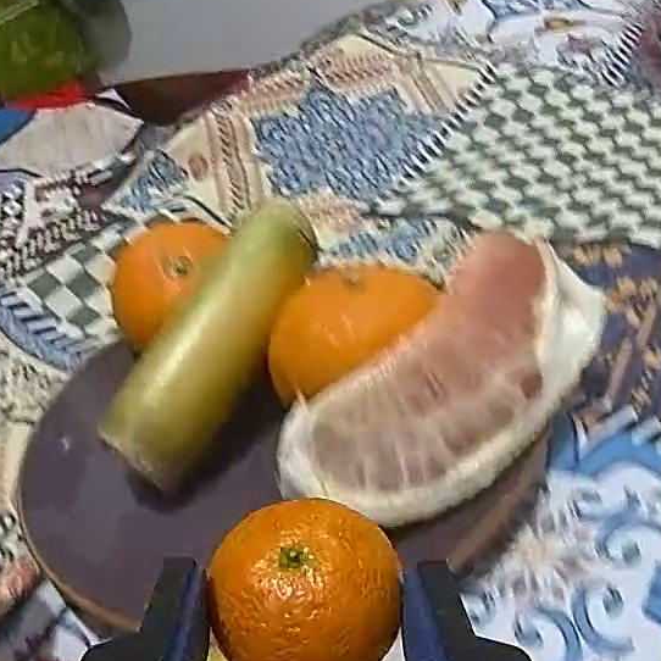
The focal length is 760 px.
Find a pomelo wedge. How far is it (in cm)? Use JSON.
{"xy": [428, 396], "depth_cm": 22.8}
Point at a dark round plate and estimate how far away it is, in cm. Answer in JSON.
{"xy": [75, 482], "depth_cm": 27.6}
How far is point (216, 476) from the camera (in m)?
0.275
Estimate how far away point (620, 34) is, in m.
0.489
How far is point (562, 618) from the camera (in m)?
0.198
